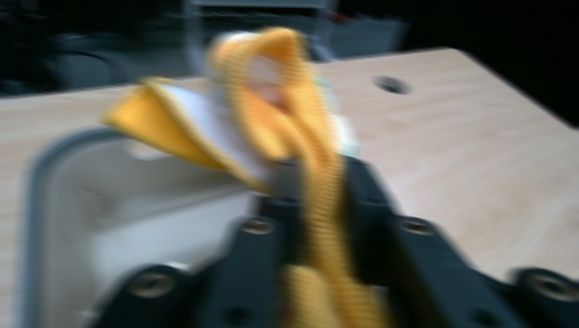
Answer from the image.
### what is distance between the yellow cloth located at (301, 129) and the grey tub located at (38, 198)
About 171 mm.

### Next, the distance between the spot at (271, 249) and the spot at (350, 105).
My estimate is 394 mm.

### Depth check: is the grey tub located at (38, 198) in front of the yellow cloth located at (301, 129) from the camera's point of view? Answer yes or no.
no

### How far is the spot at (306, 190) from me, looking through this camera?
That's 99 mm.

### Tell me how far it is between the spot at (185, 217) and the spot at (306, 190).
approx 205 mm

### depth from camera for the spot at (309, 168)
It's about 104 mm away.

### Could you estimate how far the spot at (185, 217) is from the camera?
The depth is 272 mm.

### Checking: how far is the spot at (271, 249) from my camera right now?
63 mm.

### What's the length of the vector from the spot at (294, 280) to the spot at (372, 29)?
roughly 2422 mm

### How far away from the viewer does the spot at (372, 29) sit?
2184 mm, roughly.

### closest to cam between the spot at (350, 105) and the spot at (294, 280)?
Should be the spot at (294, 280).

